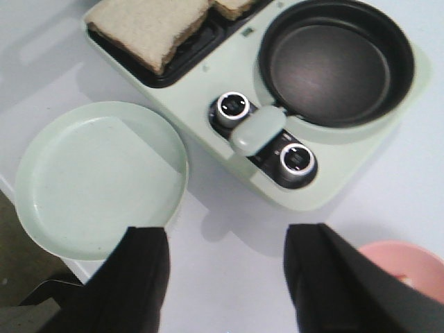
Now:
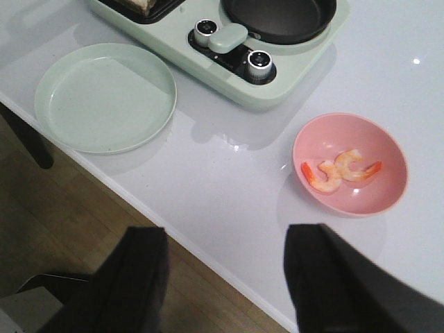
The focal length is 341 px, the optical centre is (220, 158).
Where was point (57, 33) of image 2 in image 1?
[56, 76]
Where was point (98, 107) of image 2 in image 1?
[93, 186]
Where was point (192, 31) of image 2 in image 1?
[214, 105]
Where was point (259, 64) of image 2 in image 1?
[296, 167]
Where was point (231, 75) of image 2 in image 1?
[257, 172]
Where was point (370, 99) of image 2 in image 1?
[439, 196]
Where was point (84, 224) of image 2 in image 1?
hidden
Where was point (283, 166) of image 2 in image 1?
hidden
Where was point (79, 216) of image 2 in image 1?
hidden
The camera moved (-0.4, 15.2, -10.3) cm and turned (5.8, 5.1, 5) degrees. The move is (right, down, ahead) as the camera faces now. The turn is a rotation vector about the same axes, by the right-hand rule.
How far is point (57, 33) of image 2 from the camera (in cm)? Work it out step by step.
Same point in image 1: (56, 76)
Lens distortion: small
Corrected for the turn = (56, 76) rotated by (-5.8, -5.1, -5) degrees = (15, 125)
Disparity in y = 125 − 33 = 92 px
Pixels from centre = 125 − 158 = -33 px
Depth = (focal length × move down − pixels from centre × move ahead) ÷ disparity = (341 × 15.2 − (-33) × (-10.3)) ÷ 92 = (5183.2 − 339.9) ÷ 92 = 4843.3 ÷ 92 = 52.6 cm
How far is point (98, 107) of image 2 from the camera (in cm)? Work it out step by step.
Same point in image 1: (93, 186)
Lens distortion: small
Corrected for the turn = (93, 186) rotated by (-5.8, -5.1, -5) degrees = (60, 236)
Disparity in y = 236 − 107 = 129 px
Pixels from centre = 236 − 158 = 78 px
Depth = (focal length × move down − pixels from centre × move ahead) ÷ disparity = (341 × 15.2 − 78 × (-10.3)) ÷ 129 = (5183.2 − (-803.4)) ÷ 129 = 5986.6 ÷ 129 = 46.4 cm
